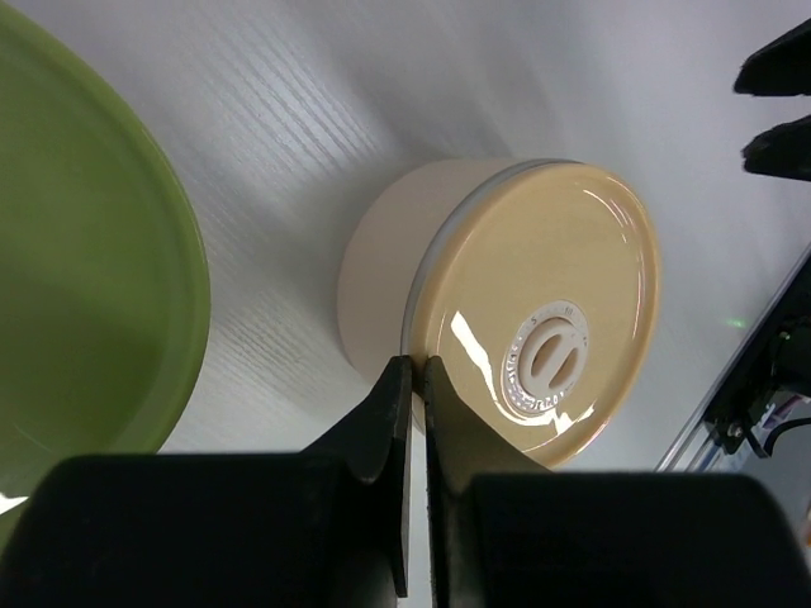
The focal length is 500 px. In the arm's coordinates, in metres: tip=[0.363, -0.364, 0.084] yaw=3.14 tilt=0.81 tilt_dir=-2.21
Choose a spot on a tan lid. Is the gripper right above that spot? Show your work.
Tan lid: pixel (536, 310)
Going straight down, the gripper lands at: (364, 337)
Offset right in the image ≈ 0.047 m
Offset up in the image ≈ 0.011 m
Image right, in the arm's axes = (cos(yaw), sin(yaw)) = (cos(3.14), sin(3.14)) = (-1.000, 0.002)
Image up, in the arm's axes = (-sin(yaw), cos(yaw)) = (-0.002, -1.000)
Move = offset right × image right + offset up × image up = 0.047 × (-1.000, 0.002) + 0.011 × (-0.002, -1.000) = (-0.047, -0.011) m
New position = tip + move = (0.363, -0.364) + (-0.047, -0.011) = (0.316, -0.375) m
Length of the move = √((-0.047)² + (-0.011)²) = 0.048 m
Lined up (within 0.02 m)? 0.048 ≥ 0.02, so no
